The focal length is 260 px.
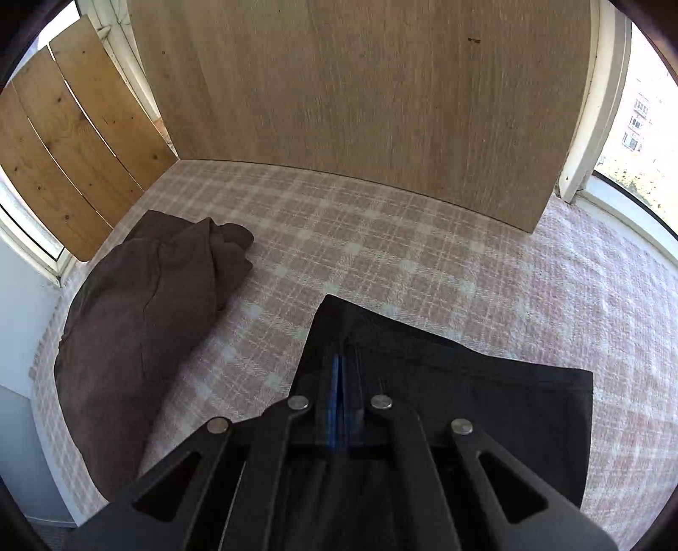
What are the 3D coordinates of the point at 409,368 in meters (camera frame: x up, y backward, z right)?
(-0.061, -0.180, 0.051)

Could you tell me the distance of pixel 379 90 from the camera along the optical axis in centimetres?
17.0

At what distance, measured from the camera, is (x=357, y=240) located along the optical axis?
10.02 inches

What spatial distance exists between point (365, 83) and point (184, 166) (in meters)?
0.43

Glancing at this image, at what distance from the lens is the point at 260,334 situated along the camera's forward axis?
0.22 metres

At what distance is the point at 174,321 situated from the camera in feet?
0.64

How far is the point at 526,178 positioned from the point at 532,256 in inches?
3.59

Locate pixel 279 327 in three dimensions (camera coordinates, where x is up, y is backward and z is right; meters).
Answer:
(-0.039, -0.223, -0.053)

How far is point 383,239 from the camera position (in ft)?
0.82

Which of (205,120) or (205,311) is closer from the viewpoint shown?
(205,311)

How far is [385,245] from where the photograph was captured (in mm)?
247

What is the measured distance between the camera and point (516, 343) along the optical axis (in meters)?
0.18

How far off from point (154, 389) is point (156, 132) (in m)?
0.45

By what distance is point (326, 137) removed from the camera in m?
0.23

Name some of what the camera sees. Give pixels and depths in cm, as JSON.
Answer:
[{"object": "brown garment", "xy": [140, 331], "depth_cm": 18.9}, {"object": "black shorts", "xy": [487, 394], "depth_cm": 16.0}]

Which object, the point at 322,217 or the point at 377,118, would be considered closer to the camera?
the point at 377,118

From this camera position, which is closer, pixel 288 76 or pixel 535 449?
pixel 535 449

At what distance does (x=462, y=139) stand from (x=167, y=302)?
293mm
